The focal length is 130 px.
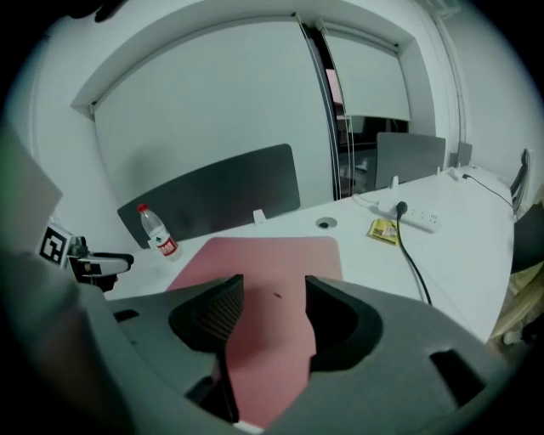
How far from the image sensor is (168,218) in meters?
0.422

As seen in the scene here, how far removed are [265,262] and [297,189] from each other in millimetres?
263

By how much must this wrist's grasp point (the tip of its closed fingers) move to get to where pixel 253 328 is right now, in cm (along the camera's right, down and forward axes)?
(-2.8, 14.7, 6.9)

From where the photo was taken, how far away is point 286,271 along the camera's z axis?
0.272 m

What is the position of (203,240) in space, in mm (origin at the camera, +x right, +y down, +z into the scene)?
(-276, 109, 459)

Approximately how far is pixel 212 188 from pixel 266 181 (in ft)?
0.601

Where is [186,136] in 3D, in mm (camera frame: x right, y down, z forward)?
(-389, -344, 454)

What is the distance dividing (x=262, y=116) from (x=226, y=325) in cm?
63.9

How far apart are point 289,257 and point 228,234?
0.264 metres

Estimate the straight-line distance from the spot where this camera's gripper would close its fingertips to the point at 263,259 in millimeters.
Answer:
225

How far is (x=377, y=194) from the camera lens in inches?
18.25

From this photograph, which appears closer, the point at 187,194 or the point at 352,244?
the point at 352,244

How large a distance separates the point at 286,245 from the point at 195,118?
63.2cm

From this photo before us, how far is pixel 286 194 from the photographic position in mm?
439

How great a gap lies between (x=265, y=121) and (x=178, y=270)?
659mm

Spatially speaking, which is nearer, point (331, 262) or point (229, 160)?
point (331, 262)

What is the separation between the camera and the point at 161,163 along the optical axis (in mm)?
479

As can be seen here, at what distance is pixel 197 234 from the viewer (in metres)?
0.477

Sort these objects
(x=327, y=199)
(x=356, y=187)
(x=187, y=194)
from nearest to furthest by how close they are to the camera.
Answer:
(x=187, y=194), (x=327, y=199), (x=356, y=187)

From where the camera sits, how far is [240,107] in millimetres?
442

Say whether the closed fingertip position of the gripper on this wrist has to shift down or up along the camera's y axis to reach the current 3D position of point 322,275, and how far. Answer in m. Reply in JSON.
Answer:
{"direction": "down", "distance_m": 0.077}

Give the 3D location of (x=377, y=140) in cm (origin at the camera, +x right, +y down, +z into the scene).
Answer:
(40.0, -27.9, 36.9)

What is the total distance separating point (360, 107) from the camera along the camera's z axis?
1.718 ft

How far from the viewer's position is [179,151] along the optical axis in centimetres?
47.6

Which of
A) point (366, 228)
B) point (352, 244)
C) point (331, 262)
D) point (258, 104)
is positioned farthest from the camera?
point (258, 104)

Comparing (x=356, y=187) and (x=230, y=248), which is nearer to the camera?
(x=230, y=248)

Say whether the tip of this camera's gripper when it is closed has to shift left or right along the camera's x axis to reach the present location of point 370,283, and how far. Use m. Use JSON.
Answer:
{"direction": "right", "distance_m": 0.193}
